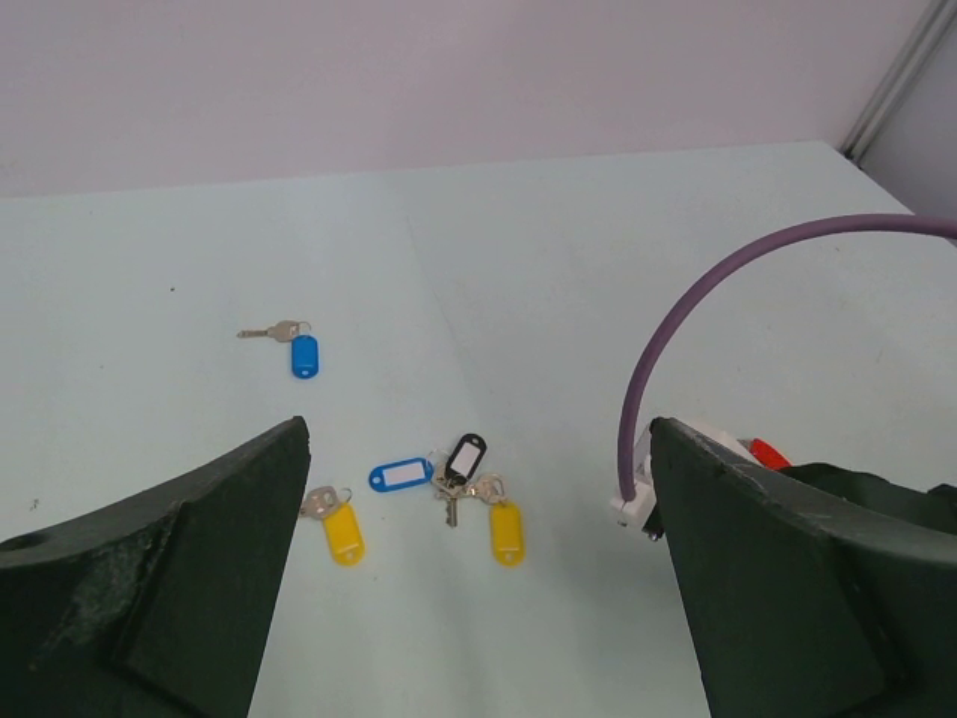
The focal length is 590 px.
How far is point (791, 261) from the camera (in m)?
0.68
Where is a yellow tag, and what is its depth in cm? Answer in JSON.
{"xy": [506, 516], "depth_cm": 42.2}
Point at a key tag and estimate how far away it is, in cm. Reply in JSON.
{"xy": [323, 507], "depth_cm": 41.2}
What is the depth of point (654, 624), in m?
0.39
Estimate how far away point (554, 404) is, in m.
0.50
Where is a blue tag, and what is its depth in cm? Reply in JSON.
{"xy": [304, 344], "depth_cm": 50.4}
